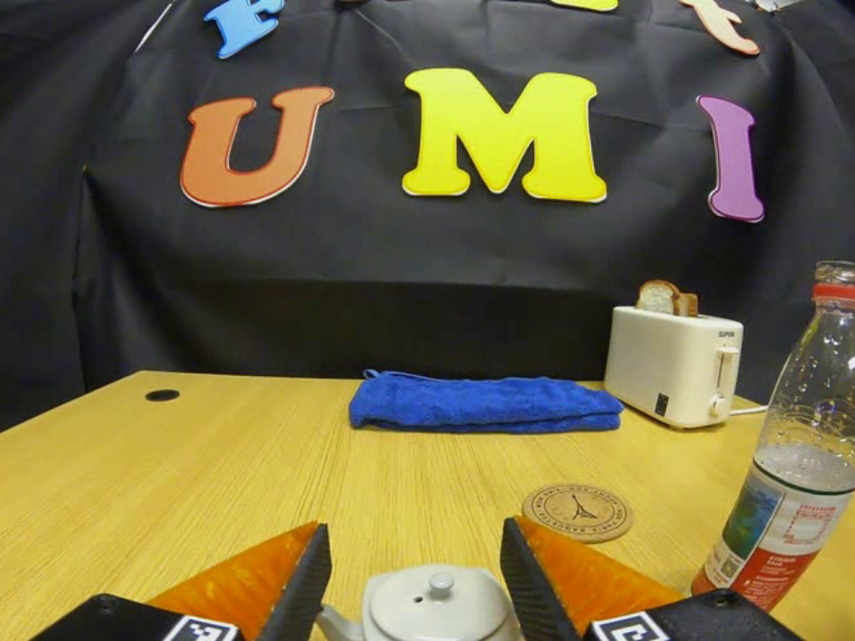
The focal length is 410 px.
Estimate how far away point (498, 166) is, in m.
0.588
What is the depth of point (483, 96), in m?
0.568
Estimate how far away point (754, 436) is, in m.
0.400
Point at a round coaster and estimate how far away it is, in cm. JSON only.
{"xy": [582, 511], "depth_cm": 28.4}
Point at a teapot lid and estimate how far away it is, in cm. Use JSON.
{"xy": [439, 608], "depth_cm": 11.9}
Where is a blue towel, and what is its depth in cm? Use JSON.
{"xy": [404, 401], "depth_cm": 47.5}
